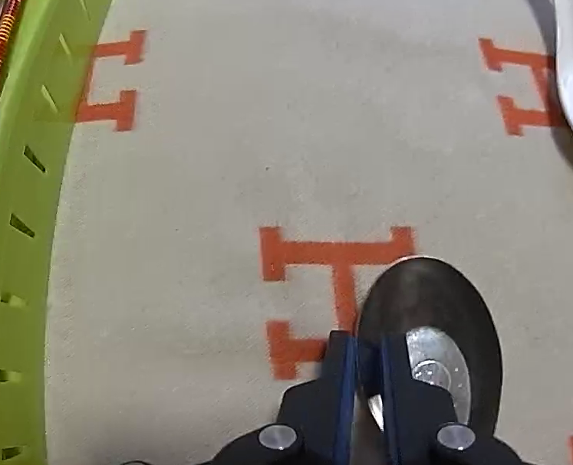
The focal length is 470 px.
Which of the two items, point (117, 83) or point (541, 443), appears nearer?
point (541, 443)

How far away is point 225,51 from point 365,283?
9.5 cm

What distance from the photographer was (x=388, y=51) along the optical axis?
0.527 ft

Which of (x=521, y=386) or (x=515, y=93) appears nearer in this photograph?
(x=521, y=386)

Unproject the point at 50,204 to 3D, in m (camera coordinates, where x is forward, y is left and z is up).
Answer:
(0.138, 0.077, 0.008)

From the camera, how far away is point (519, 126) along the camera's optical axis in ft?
0.497

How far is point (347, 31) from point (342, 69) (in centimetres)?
1.9

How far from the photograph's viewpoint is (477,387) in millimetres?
121

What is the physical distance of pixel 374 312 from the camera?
5.04 inches

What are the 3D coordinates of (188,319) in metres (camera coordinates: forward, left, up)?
(0.133, 0.029, -0.025)

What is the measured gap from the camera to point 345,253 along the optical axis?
138mm

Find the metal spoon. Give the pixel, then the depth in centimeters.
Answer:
[436, 342], 12.5 centimeters

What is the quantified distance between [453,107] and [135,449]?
0.151m

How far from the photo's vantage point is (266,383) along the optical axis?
127 mm

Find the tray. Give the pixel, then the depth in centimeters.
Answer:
(29, 165), 12.1 centimeters

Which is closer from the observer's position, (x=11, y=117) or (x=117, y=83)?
(x=11, y=117)

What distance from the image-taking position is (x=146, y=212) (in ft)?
0.468

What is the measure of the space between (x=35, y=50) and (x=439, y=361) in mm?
144

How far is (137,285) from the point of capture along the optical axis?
13.6 centimetres
